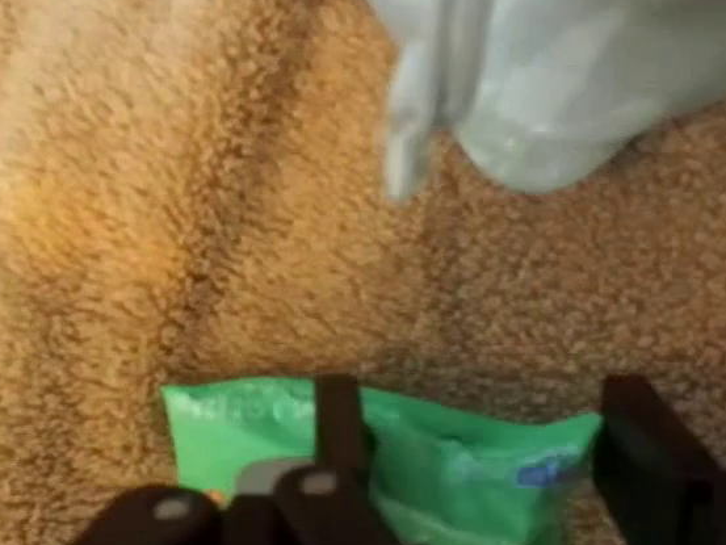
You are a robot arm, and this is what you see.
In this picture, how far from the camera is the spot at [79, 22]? about 18.5 centimetres
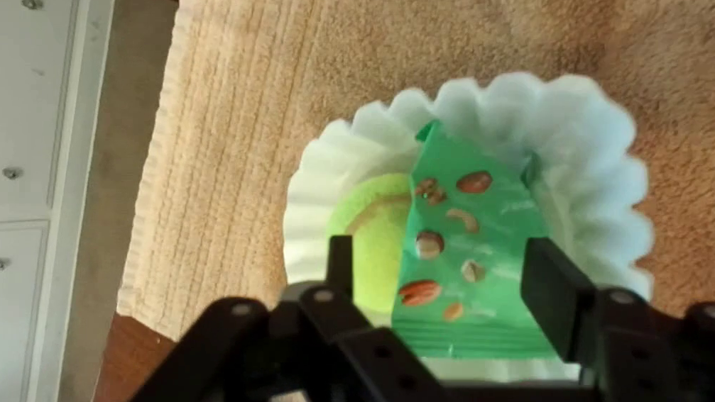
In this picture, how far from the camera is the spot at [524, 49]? about 24.0 centimetres
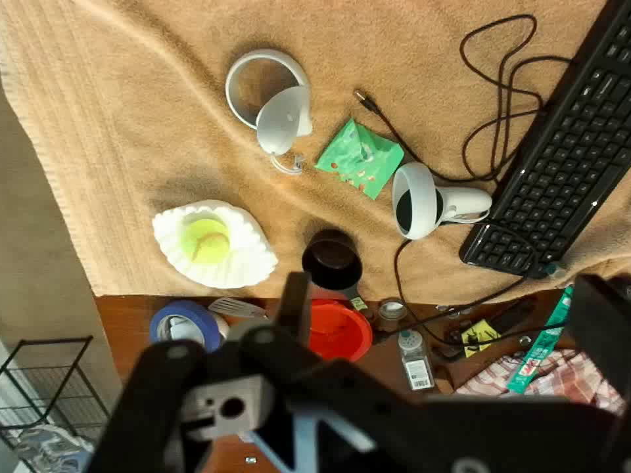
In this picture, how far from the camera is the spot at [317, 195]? about 63.7 centimetres
